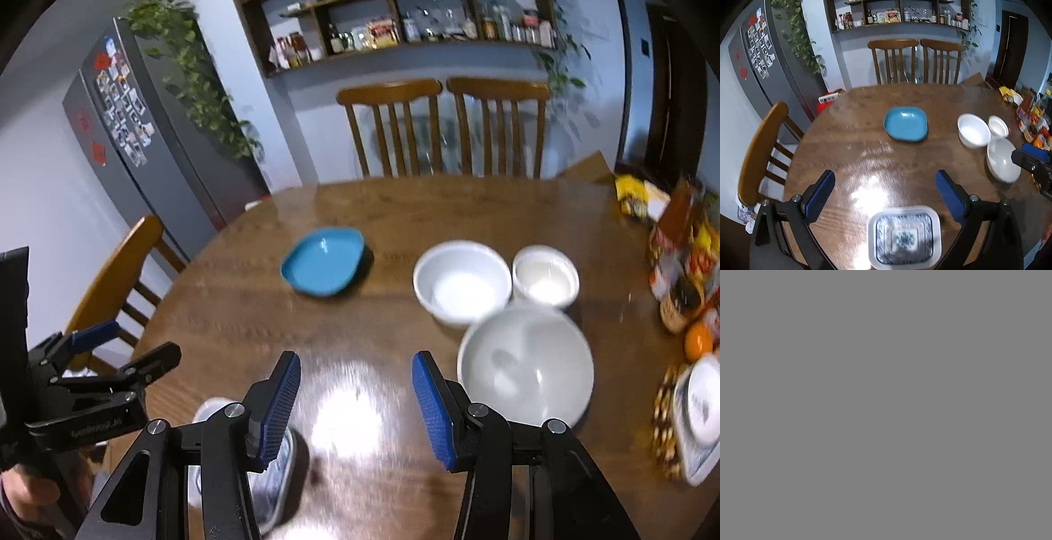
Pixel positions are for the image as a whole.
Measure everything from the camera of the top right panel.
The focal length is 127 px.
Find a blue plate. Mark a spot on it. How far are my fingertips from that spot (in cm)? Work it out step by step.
Where the fingertips would meet: at (886, 169), depth: about 13.1 cm
Blue plate: at (906, 124), depth: about 39.7 cm
Ahead = object depth - fingertip depth = 39.7 - 13.1 = 26.6 cm
Right of the fingertips: about 6.1 cm
Down from the fingertips: about -7.1 cm
Straight-line distance = sqrt(ahead^2 + right^2 + down^2) = sqrt(26.6^2 + 6.1^2 + (-7.1)^2) = 28.2 cm
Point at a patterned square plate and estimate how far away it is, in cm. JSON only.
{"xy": [904, 237], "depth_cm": 20.0}
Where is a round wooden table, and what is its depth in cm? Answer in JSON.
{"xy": [865, 116], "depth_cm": 44.8}
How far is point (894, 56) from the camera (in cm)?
98.1
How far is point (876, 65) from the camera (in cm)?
102.0
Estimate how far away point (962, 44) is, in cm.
86.8
